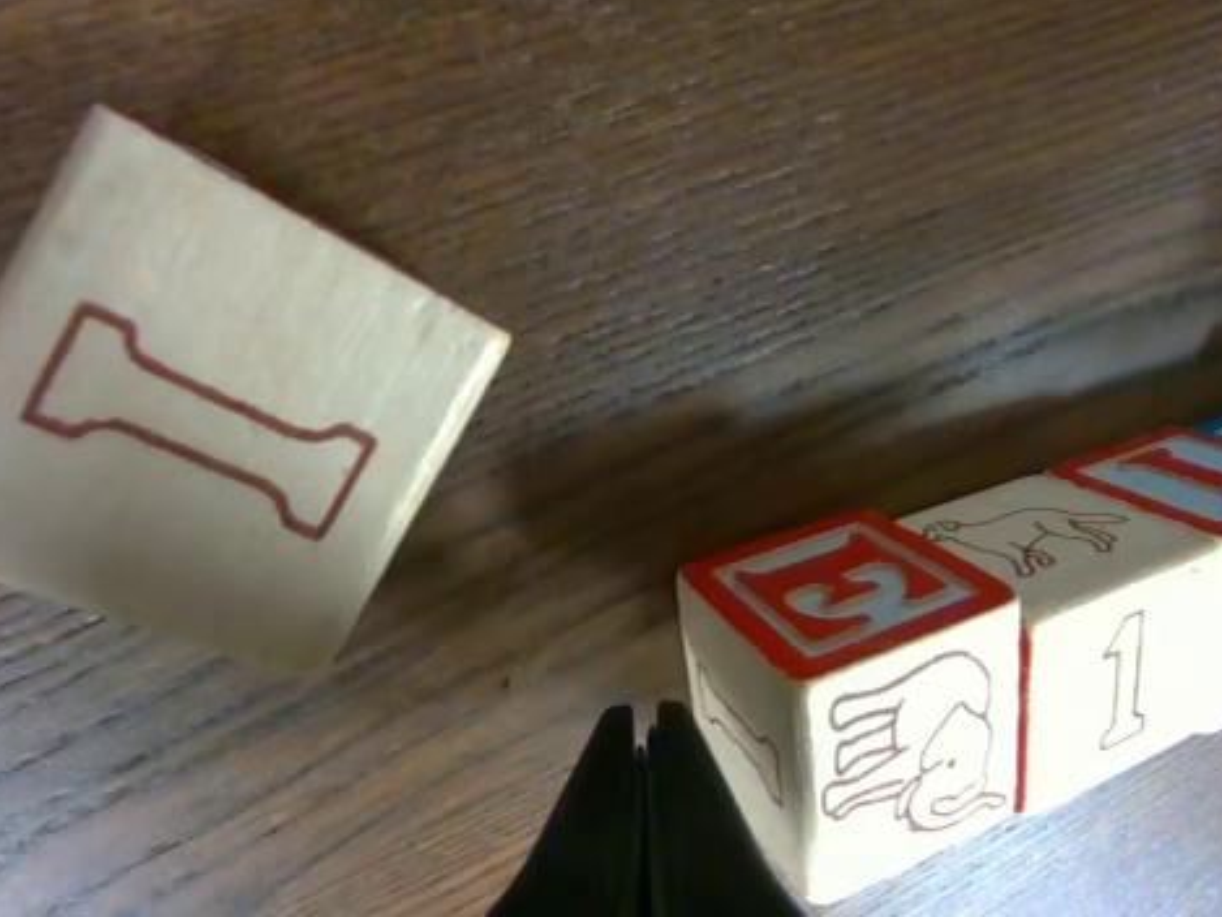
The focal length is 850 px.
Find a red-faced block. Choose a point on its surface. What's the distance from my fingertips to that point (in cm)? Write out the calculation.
Where the fingertips would meet: pixel (645, 749), depth ≈ 9.5 cm
Red-faced block: pixel (850, 631), depth ≈ 9.2 cm
Forward = object depth − fingertip depth = 9.2 − 9.5 = -0.3 cm
Right of the fingertips ≈ 2.2 cm
Down from the fingertips ≈ -1.4 cm
Distance = √(forward² + right² + down²) = √((-0.3)² + 2.2² + (-1.4)²) = 2.6 cm
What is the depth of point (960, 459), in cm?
12.3
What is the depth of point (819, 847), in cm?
9.2
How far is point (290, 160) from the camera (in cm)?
8.1
